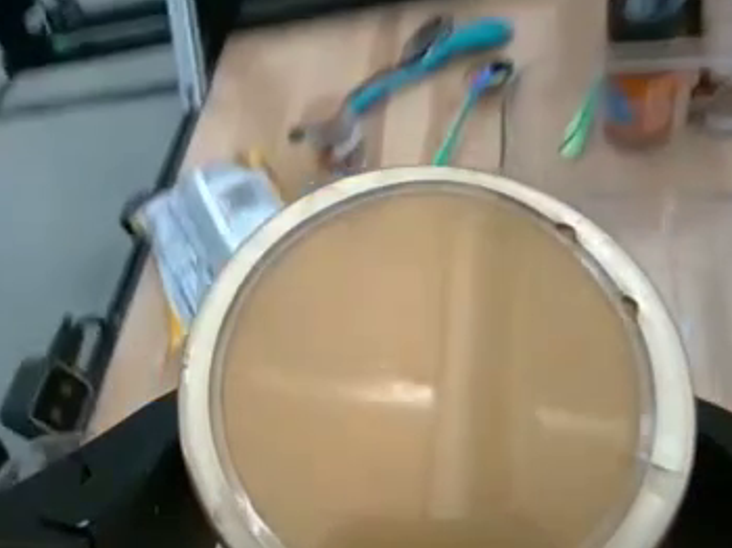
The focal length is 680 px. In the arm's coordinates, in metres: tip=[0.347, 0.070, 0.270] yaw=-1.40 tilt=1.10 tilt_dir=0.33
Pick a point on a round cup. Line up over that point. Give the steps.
Round cup: pixel (433, 402)
Going straight down, the gripper lands at: (415, 394)
Gap right in the image ≈ 0.006 m
Gap up in the image ≈ -0.016 m
Image right, in the arm's axes = (cos(yaw), sin(yaw)) = (cos(-1.40), sin(-1.40)) = (0.170, -0.985)
Image up, in the arm's axes = (-sin(yaw), cos(yaw)) = (0.985, 0.170)
Move = gap right × image right + gap up × image up = 0.006 × (0.170, -0.985) + (-0.016) × (0.985, 0.170) = (-0.015, -0.009) m
Goal = tip + move = (0.347, 0.070) + (-0.015, -0.009) = (0.332, 0.061) m
Length of the move = √((-0.015)² + (-0.009)²) = 0.017 m
Lined up to begin with (within 0.02 m)? 0.017 < 0.02, so yes
